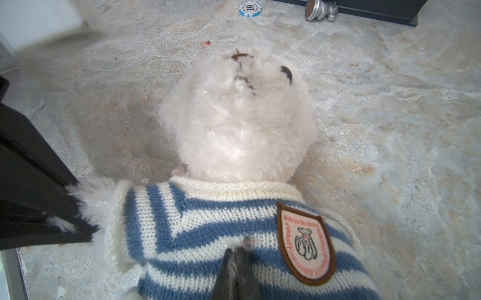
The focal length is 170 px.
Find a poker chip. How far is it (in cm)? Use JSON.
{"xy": [246, 10], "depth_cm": 29.5}
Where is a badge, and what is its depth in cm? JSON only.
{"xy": [303, 236], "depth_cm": 8.4}
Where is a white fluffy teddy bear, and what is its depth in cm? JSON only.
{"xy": [236, 111], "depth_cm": 10.4}
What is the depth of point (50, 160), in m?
0.096
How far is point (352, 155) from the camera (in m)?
0.187
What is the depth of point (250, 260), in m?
0.080
